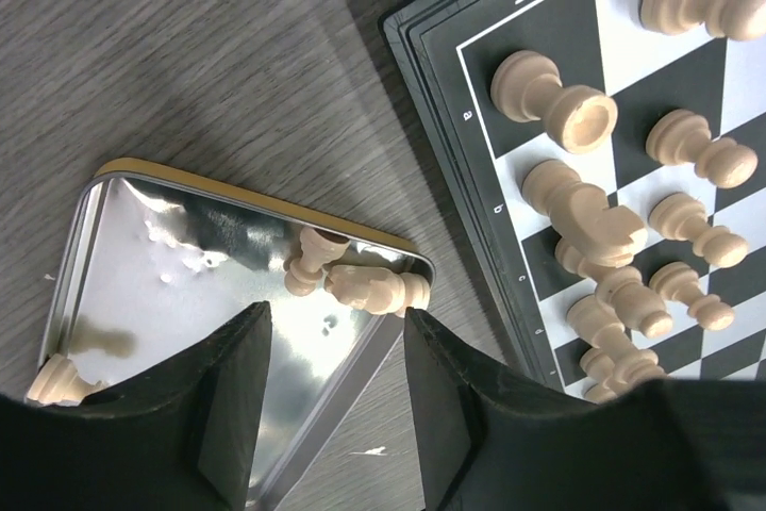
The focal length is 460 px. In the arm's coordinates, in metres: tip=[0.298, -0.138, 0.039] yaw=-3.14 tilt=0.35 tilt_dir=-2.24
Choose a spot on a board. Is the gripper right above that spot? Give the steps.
Board: pixel (717, 77)
Spot straight below the gripper: (324, 284)
Offset right in the image: about 0.115 m
Offset up in the image: about 0.069 m
Image right, in the arm's axes = (cos(yaw), sin(yaw)) = (cos(-3.14), sin(-3.14)) = (-1.000, -0.002)
Image up, in the arm's axes = (-sin(yaw), cos(yaw)) = (0.002, -1.000)
Move = offset right * image right + offset up * image up = 0.115 * (-1.000, -0.002) + 0.069 * (0.002, -1.000) = (-0.115, -0.069) m
Goal = tip + move = (0.298, -0.138) + (-0.115, -0.069) = (0.183, -0.207) m
Distance to move = sqrt((-0.115)^2 + (-0.069)^2) = 0.134 m
Lined up (within 0.02 m)? 0.134 >= 0.02, so no
